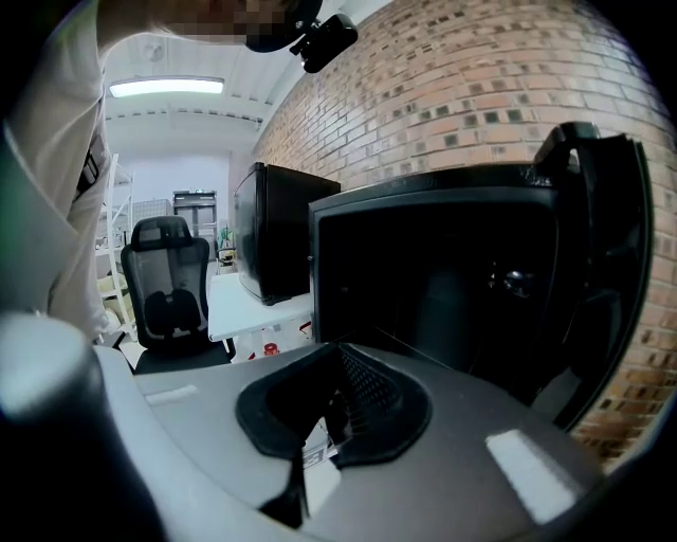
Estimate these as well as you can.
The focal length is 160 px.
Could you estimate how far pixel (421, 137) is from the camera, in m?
0.407m from the camera.
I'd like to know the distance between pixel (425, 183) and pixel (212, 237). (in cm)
It's about 629.6cm.
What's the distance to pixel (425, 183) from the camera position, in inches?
I'd say 5.2in.
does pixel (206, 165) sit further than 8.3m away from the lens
no
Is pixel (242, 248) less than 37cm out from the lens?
no
